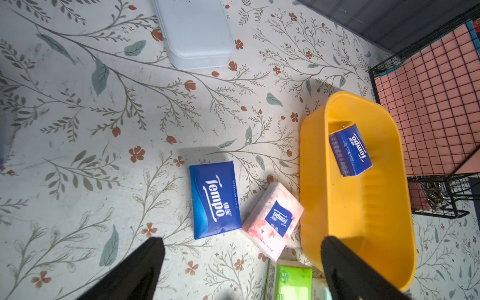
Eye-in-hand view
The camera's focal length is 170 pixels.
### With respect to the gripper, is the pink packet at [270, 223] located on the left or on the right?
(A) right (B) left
(A) right

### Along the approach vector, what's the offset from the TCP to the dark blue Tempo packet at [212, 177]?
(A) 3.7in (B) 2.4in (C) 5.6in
(A) 3.7in

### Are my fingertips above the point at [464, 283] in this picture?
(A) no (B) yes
(B) yes

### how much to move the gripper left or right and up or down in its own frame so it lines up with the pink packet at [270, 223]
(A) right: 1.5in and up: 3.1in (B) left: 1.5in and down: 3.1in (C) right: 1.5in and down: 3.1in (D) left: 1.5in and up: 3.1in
(C) right: 1.5in and down: 3.1in

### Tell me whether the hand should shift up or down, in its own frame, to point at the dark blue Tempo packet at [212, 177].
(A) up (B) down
(B) down

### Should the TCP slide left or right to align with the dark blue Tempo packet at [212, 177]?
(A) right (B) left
(B) left

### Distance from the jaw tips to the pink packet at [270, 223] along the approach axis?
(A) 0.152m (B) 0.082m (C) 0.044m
(B) 0.082m

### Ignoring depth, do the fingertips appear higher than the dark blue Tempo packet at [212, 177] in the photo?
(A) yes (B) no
(B) no

